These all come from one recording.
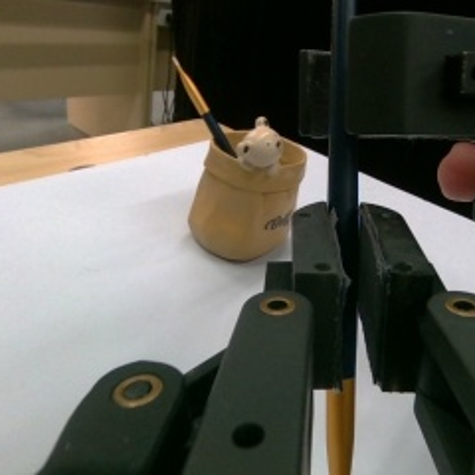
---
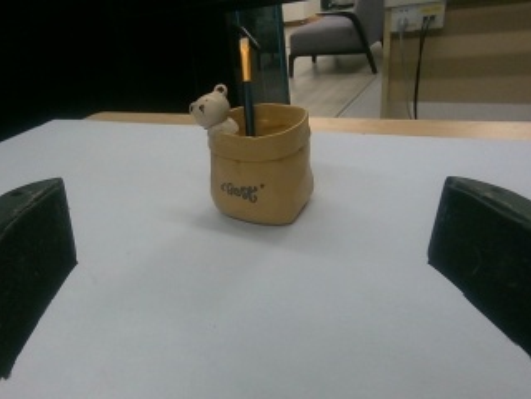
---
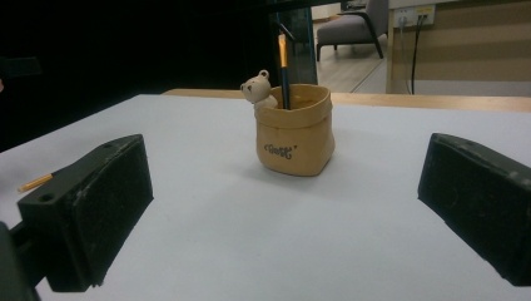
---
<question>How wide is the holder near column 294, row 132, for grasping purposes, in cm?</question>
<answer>7.4</answer>
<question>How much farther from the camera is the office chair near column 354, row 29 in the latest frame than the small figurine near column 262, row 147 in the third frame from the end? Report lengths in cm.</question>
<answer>286.1</answer>
